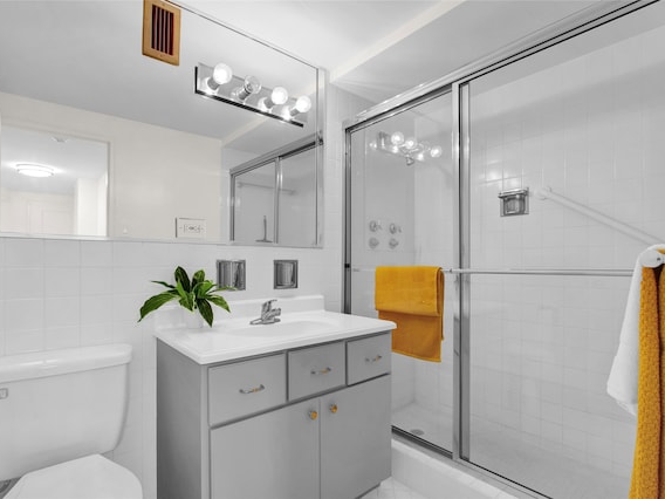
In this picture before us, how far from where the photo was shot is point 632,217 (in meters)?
1.76

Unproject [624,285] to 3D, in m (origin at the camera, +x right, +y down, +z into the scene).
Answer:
(1.35, 0.16, 1.73)

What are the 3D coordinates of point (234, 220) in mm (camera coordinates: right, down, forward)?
(-476, -139, 1745)

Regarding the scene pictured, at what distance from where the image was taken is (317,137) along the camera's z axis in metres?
2.15

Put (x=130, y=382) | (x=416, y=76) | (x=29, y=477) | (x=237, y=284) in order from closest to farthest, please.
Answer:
1. (x=29, y=477)
2. (x=130, y=382)
3. (x=237, y=284)
4. (x=416, y=76)

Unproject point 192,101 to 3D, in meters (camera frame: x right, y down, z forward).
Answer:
(-0.65, -0.68, 1.65)

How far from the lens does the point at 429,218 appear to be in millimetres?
2048

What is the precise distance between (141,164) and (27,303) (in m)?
0.65

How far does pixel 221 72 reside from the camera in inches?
67.6

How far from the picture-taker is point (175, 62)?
5.22ft

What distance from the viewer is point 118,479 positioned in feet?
3.46

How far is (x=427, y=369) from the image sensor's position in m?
2.24

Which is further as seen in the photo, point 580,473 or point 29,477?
point 580,473

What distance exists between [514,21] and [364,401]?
6.04ft

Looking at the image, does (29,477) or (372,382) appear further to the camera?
(372,382)

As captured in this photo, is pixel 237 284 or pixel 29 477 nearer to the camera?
pixel 29 477

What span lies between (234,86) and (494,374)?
6.76ft

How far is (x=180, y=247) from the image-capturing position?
158cm

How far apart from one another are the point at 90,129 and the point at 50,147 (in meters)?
0.15

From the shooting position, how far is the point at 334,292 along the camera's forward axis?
87.2 inches

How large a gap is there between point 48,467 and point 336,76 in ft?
7.29

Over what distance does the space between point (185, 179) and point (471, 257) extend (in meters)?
1.37

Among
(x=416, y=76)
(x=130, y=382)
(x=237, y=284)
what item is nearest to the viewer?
(x=130, y=382)
